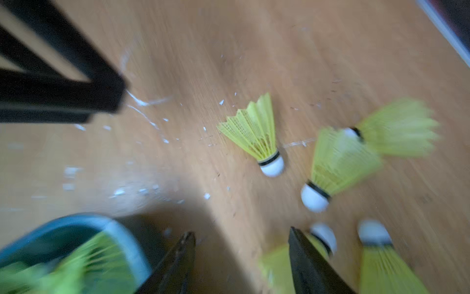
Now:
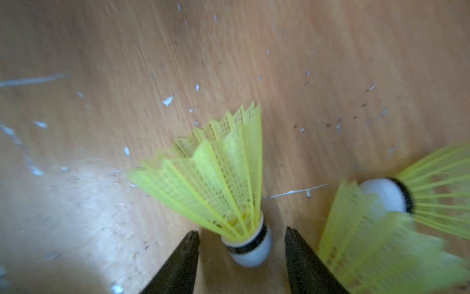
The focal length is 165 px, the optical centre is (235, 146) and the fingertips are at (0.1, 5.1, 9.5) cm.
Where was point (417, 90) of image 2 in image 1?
[370, 78]
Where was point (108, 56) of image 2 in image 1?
[191, 85]
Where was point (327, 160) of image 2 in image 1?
[313, 125]
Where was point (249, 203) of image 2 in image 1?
[269, 134]
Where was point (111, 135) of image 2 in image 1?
[196, 122]
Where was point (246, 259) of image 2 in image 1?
[267, 169]
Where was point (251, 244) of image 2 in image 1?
[270, 160]
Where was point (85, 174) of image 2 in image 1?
[187, 141]
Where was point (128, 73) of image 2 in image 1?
[201, 92]
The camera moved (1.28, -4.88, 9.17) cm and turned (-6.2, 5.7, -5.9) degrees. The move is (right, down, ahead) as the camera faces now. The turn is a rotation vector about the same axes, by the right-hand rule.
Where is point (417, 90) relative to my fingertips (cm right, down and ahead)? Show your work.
Same point in image 1: (370, 78)
Lens distortion: small
With the camera's turn undone = (370, 78) rotated by (6.2, -5.7, 5.9) degrees = (357, 76)
Disparity in x = 357 - 417 = -60 px
Pixels from centre = 357 - 235 = 122 px
Depth = (focal length * move right - pixels from centre * move ahead) / disparity = (165 * 1.28 - 122 * 9.17) / (-60) = (211.2 - 1118.74) / (-60) = -907.54 / (-60) = 15.1 cm
Right of the camera ≈ 16.7 cm
Down from the camera ≈ -4.8 cm
Offset = (right, down, depth) - fingertips = (16.7, -4.8, 15.1) - (0.1, 5.1, 9.5) = (16.6, -9.9, 5.6) cm
Is that point where the fingertips would close? no
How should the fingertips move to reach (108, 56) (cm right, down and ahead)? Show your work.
Same point in image 1: (191, 85)
Lens distortion: small
With the camera's turn undone = (191, 85) rotated by (6.2, -5.7, 5.9) degrees = (178, 56)
Disparity in x = 178 - 108 = 70 px
Pixels from centre = 178 - 235 = -57 px
Depth = (focal length * move right - pixels from centre * move ahead) / disparity = (165 * 1.28 - (-57) * 9.17) / 70 = (211.2 - (-522.69)) / 70 = 733.89 / 70 = 10.5 cm
Right of the camera ≈ -8.1 cm
Down from the camera ≈ -5.3 cm
Offset = (right, down, depth) - fingertips = (-8.1, -5.3, 10.5) - (0.1, 5.1, 9.5) = (-8.2, -10.4, 1.0) cm
Is that point where the fingertips would close? no
